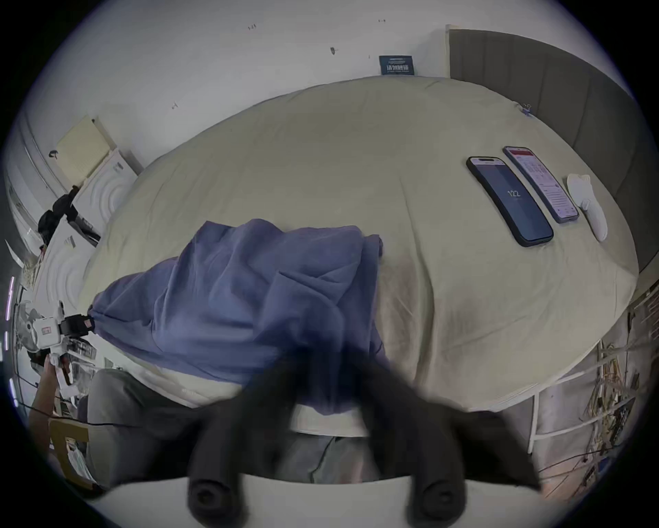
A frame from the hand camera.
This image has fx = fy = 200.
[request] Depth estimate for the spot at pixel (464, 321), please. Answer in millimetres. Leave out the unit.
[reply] 127
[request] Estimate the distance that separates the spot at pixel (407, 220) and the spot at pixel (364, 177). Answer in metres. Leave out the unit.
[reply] 0.084
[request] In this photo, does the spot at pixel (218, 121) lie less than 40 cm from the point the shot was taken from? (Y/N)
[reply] N.
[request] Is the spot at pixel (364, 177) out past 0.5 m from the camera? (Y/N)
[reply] N.
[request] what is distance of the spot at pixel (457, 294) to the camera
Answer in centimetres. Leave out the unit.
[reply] 13.8
